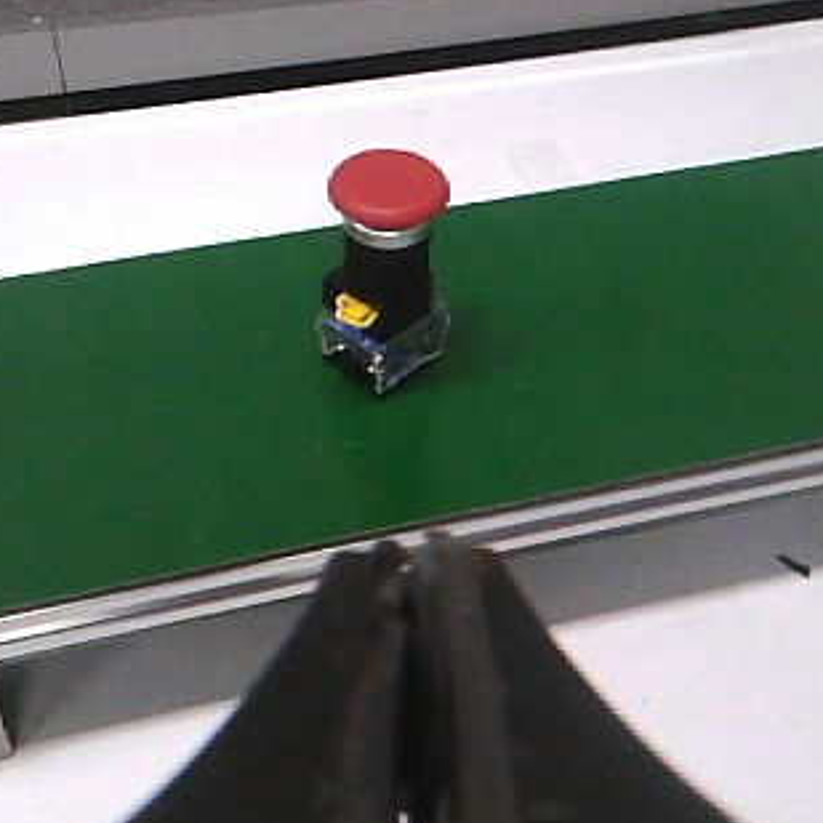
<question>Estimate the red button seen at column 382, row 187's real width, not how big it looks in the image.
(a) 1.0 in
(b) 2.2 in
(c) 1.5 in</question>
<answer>(c) 1.5 in</answer>
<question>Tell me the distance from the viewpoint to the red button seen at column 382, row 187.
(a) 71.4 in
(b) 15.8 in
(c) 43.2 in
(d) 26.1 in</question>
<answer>(b) 15.8 in</answer>
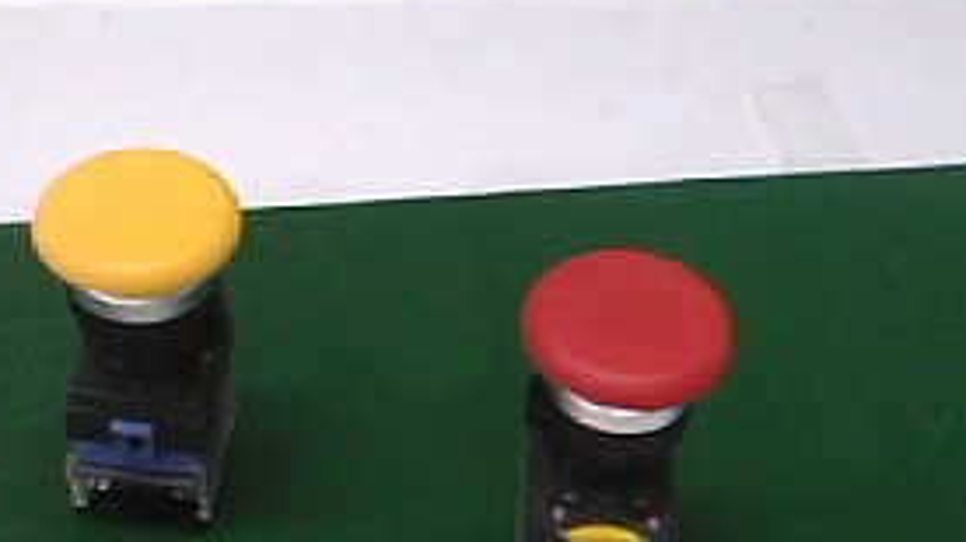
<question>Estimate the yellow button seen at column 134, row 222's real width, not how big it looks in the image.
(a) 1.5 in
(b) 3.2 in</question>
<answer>(a) 1.5 in</answer>
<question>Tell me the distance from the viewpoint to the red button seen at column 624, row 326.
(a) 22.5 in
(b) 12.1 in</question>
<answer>(b) 12.1 in</answer>
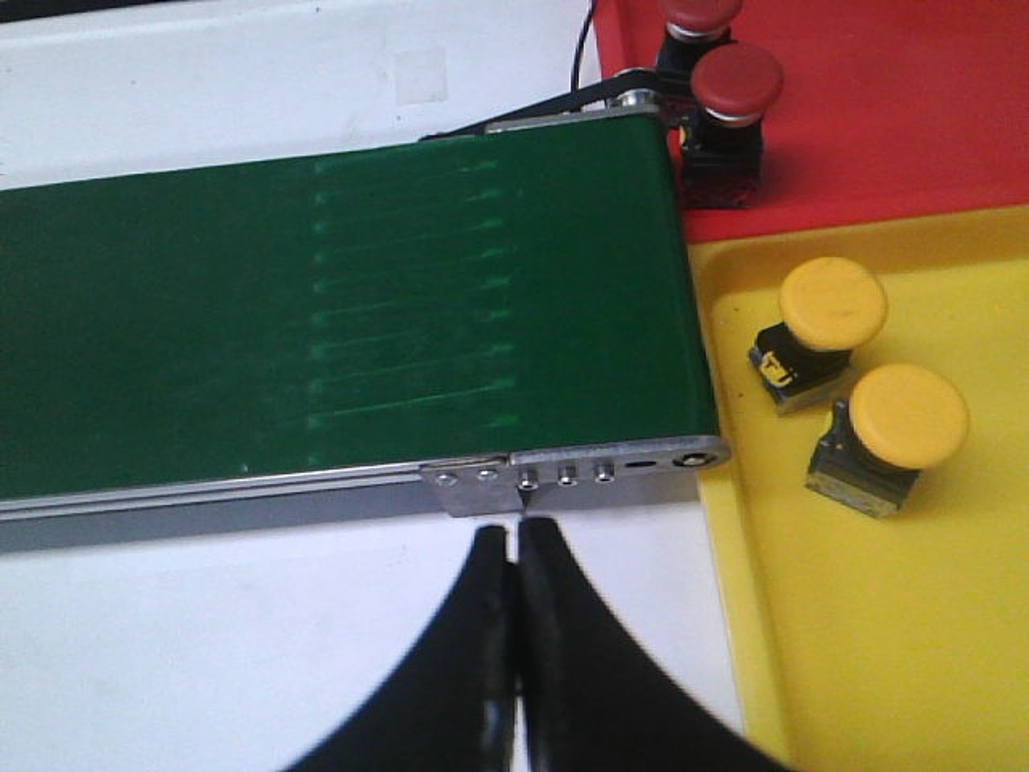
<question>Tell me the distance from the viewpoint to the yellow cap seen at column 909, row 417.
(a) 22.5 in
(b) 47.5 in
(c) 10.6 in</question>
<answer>(c) 10.6 in</answer>
